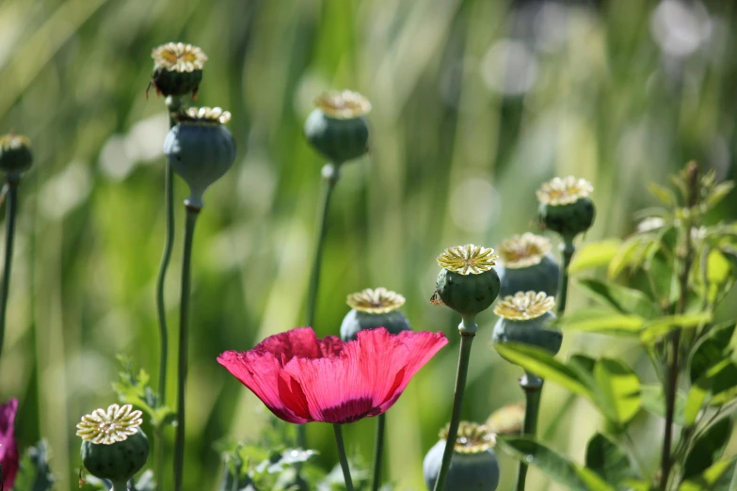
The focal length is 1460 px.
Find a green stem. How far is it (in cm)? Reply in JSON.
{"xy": [165, 265], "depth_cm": 72.0}
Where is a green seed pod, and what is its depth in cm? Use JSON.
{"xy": [200, 150], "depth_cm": 67.0}
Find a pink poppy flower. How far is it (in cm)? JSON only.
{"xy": [332, 372], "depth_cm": 62.5}
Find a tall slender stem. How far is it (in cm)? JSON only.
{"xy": [322, 230], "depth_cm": 78.7}
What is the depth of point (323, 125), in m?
0.813
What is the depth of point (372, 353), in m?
0.623
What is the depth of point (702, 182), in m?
0.552
